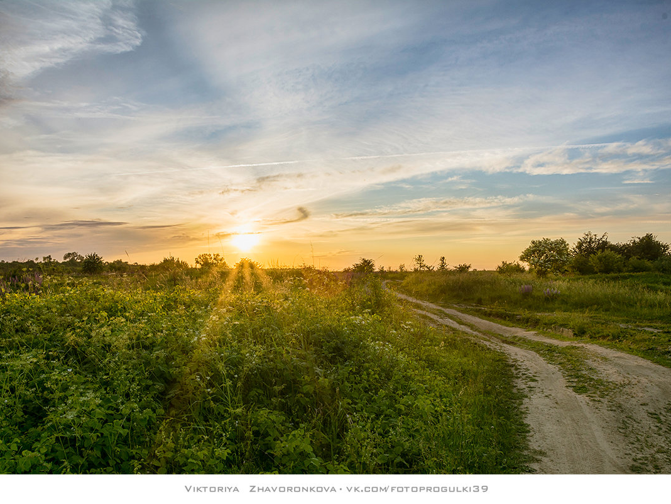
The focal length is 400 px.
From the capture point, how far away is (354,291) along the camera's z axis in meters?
10.9

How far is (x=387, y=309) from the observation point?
10.5 m

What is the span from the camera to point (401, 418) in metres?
4.38

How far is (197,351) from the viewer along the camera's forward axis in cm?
479

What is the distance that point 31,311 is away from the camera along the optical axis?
18.1 ft

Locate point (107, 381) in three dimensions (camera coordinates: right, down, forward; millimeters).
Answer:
(-2477, 1408, 4420)

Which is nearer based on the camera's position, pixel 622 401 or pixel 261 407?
pixel 261 407

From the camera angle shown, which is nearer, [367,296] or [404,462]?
[404,462]

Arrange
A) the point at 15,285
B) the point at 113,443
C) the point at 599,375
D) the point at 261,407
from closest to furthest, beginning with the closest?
the point at 113,443
the point at 261,407
the point at 599,375
the point at 15,285

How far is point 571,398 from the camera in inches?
226

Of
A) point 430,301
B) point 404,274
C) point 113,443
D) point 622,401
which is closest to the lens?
point 113,443

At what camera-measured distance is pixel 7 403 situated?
12.2 ft

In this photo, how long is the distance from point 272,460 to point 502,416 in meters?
3.23

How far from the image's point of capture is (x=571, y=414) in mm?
5124

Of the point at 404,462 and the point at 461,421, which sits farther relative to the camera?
the point at 461,421

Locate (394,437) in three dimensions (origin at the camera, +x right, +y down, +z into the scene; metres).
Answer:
(0.59, 1.86, 4.02)

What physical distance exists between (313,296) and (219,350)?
3957mm

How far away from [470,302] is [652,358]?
12.1m

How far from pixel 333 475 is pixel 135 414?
2056 millimetres

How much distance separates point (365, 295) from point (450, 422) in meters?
6.29

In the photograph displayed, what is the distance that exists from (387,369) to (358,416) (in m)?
1.58

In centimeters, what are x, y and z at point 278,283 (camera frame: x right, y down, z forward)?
(-146, 82, 1041)

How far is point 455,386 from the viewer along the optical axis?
6196 mm
